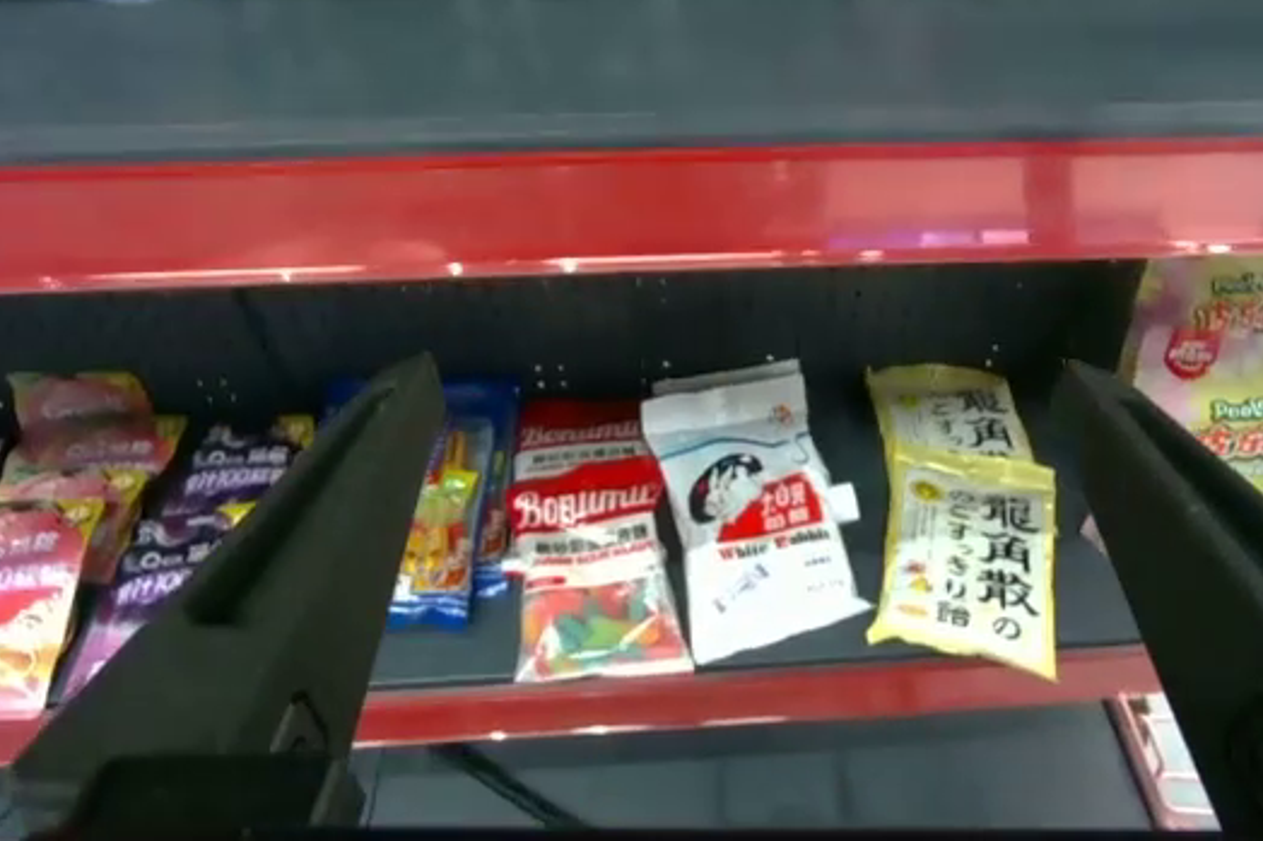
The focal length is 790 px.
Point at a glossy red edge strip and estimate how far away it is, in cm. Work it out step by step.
Location: (659, 210)
Edge pixels: (692, 150), (695, 268)
Apparent size = sqrt((695 - 692)**2 + (268 - 150)**2) = 118 px
Actual size ~ 3.9 cm
Distance = focal length * actual size / apparent size = 790 * 3.9 / 118 = 26.1 cm
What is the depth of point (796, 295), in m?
0.70
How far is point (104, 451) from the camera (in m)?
0.69
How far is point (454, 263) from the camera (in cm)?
26.9
